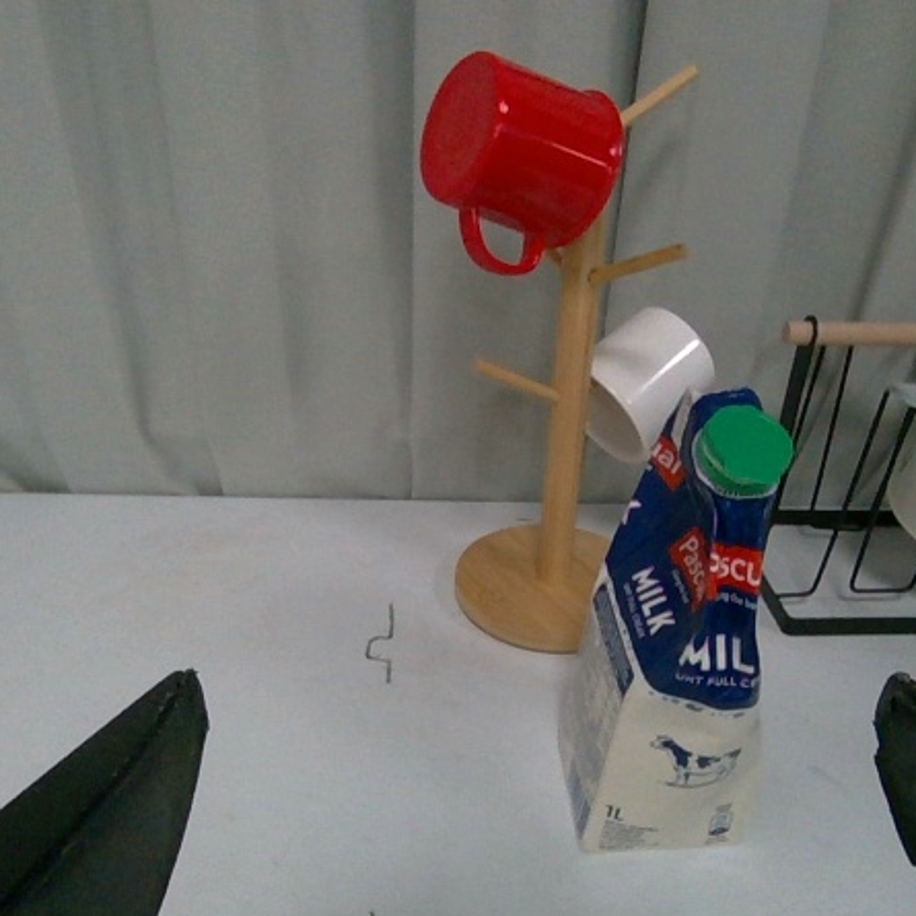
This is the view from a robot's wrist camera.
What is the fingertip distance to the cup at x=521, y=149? 30.3 cm
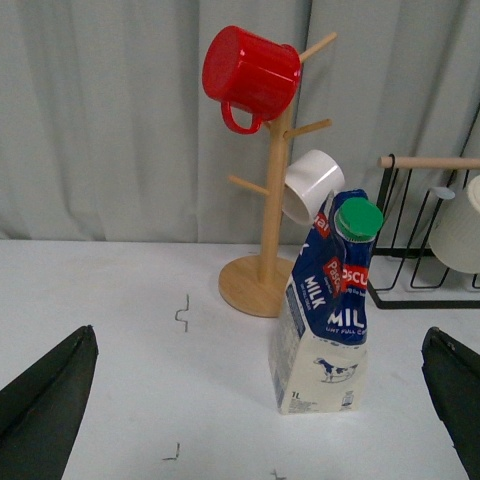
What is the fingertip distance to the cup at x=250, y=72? 30.3 cm
